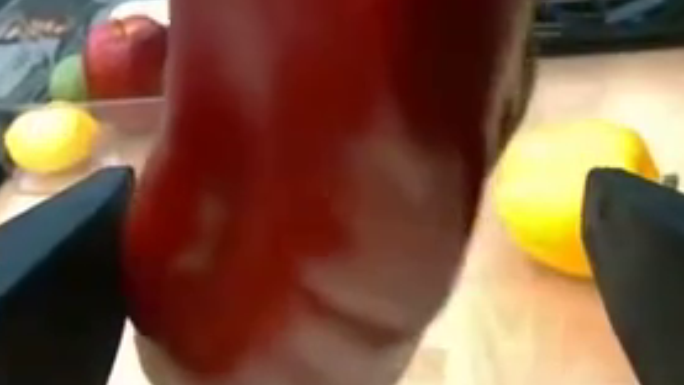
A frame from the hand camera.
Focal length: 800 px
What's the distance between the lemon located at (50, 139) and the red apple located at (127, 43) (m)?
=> 0.091 m
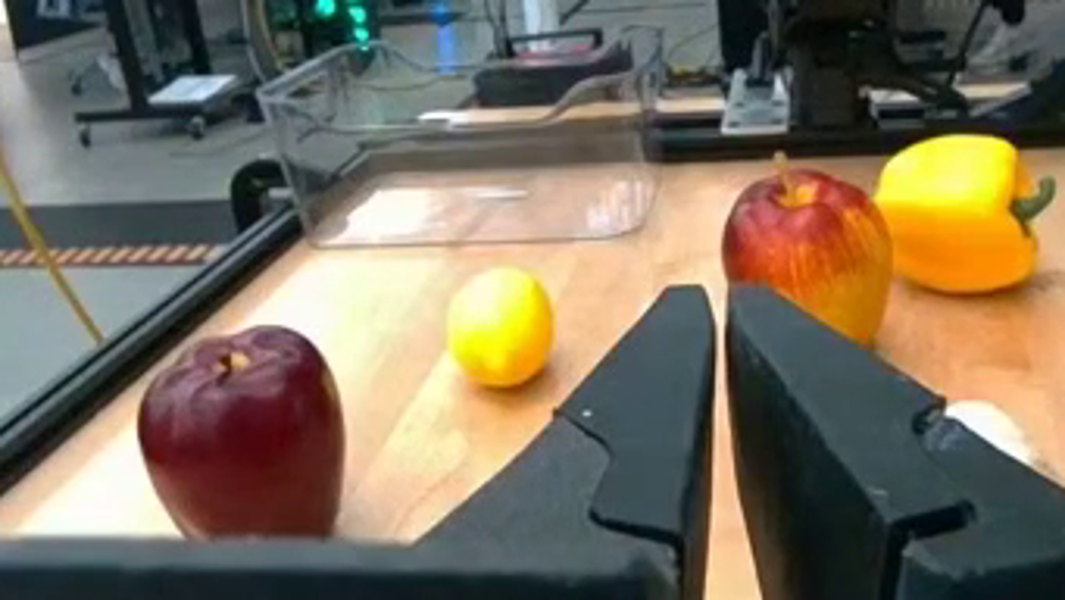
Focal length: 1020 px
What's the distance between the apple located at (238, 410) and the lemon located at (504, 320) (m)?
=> 0.144 m
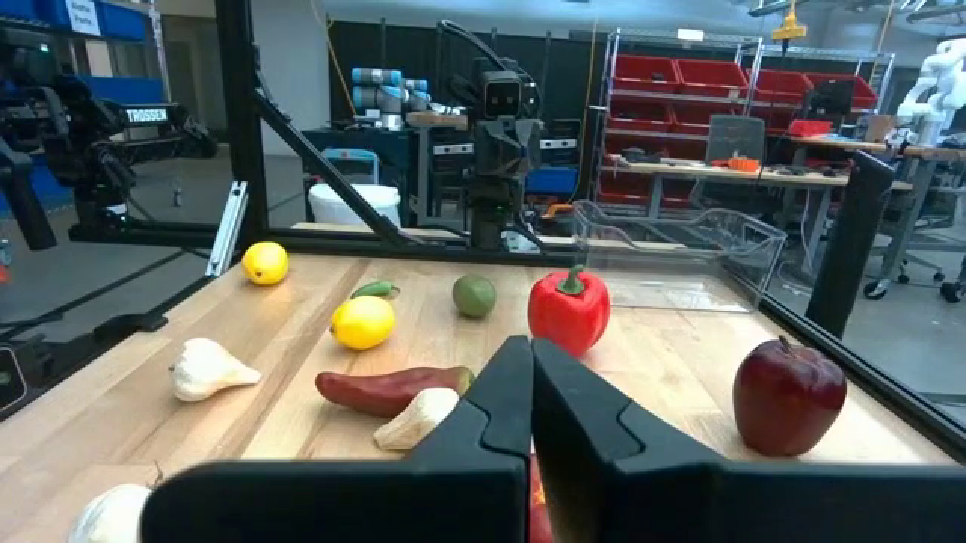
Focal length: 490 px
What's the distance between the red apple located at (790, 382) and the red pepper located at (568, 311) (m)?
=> 0.188 m
